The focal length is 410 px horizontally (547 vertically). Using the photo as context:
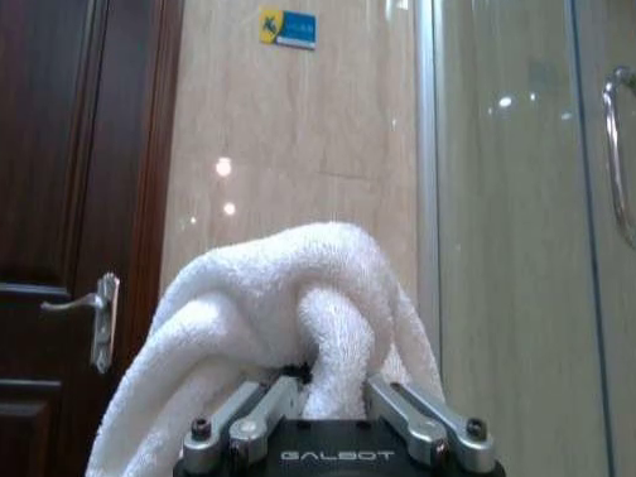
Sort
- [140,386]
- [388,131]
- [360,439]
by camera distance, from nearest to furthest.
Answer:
[360,439] < [140,386] < [388,131]

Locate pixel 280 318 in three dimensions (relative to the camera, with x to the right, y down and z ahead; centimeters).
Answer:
(-1.7, 2.7, 17.9)

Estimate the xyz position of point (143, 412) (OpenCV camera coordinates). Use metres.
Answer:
(-0.078, 0.058, 0.177)

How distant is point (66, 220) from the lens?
2.620 ft

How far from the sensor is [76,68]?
84.8 centimetres

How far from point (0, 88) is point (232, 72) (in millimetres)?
473

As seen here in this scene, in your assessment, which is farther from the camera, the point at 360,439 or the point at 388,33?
the point at 388,33

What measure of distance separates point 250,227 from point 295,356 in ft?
2.139

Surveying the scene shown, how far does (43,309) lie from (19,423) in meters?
0.160

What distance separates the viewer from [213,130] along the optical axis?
0.855m

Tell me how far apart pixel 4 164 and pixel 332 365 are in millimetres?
899

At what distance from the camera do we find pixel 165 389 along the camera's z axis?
179 mm

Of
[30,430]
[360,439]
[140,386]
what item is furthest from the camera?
[30,430]

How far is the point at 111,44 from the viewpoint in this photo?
87.3cm

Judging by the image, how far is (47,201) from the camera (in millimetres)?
796

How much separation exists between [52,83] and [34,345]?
404mm

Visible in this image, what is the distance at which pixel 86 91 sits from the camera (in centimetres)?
84.6

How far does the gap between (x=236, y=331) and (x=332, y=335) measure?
0.043 m

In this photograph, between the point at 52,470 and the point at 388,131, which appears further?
the point at 388,131

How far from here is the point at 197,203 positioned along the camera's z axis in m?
0.825

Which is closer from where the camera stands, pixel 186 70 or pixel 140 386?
pixel 140 386

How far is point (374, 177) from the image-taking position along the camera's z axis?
0.903 meters

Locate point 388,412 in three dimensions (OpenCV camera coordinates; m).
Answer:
(0.025, 0.047, 0.147)
